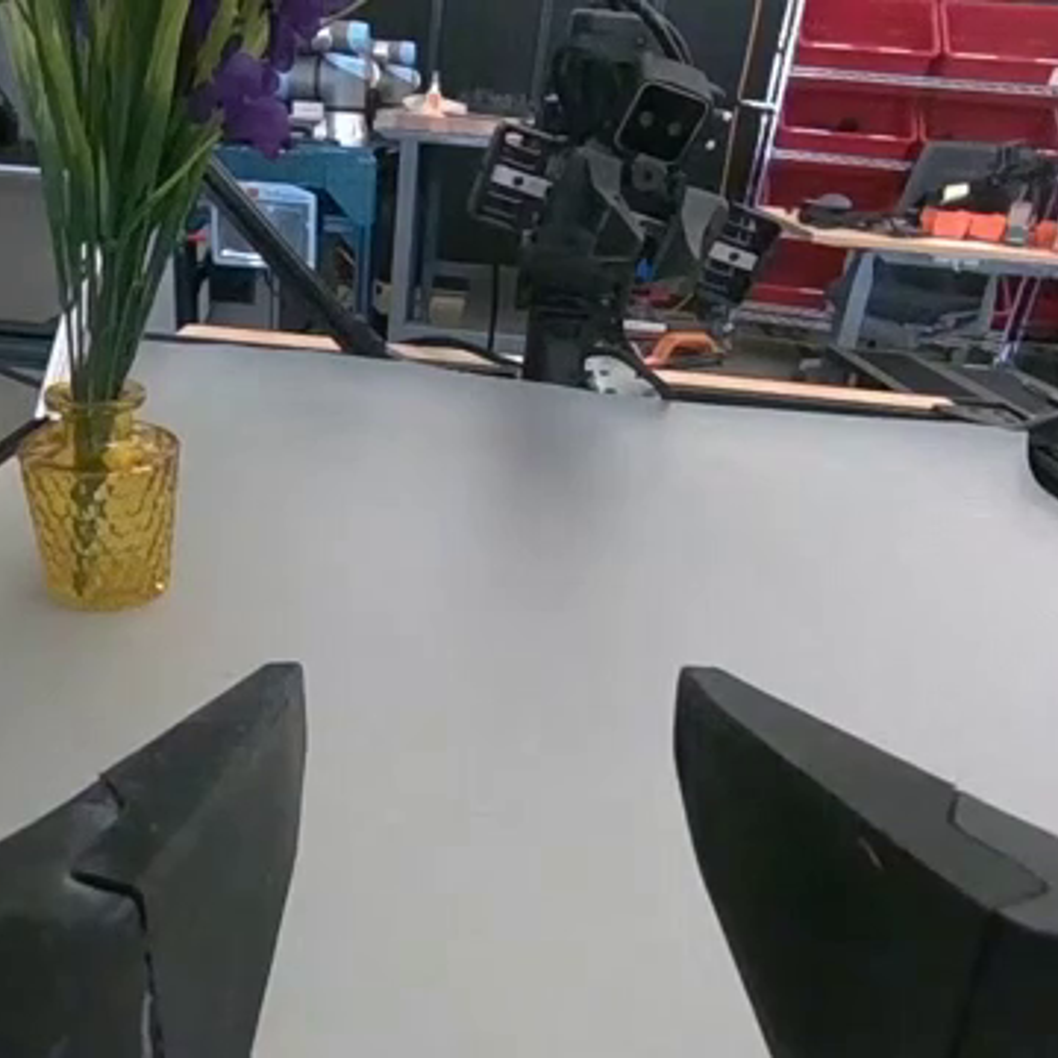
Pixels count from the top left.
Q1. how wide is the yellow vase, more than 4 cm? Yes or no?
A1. yes

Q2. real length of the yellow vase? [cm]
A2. 9.8 cm

